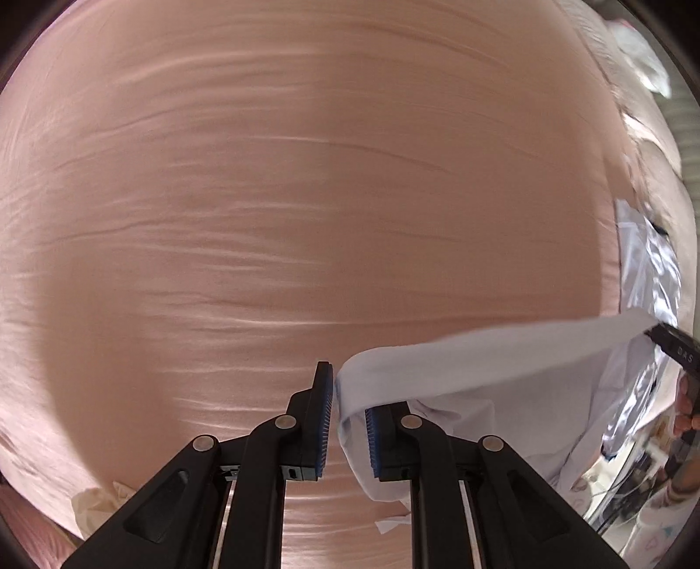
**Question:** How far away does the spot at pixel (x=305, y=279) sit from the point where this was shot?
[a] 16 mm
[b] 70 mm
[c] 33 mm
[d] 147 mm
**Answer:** [d] 147 mm

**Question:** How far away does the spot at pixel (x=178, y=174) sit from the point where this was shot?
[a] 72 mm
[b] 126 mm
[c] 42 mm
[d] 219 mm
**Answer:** [b] 126 mm

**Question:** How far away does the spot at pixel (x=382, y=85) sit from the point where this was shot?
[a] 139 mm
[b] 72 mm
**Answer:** [a] 139 mm

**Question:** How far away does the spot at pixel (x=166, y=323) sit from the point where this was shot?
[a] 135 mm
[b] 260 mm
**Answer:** [a] 135 mm

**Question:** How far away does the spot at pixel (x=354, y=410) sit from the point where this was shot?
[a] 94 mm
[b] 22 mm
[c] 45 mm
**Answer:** [a] 94 mm

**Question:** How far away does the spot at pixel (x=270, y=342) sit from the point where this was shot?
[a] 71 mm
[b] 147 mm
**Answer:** [b] 147 mm

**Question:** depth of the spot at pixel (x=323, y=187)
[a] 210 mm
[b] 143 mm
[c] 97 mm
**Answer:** [b] 143 mm

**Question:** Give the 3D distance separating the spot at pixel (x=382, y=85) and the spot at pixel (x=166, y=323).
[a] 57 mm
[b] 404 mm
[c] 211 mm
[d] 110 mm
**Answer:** [c] 211 mm

